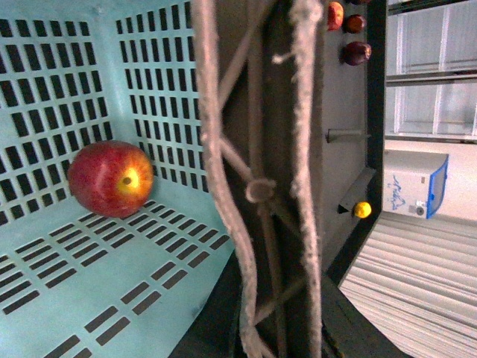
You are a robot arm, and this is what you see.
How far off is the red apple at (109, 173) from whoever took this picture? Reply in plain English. Relative to the camera, the red apple at (109, 173) sits at a depth of 26.5 cm.
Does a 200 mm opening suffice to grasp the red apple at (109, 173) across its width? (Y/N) Y
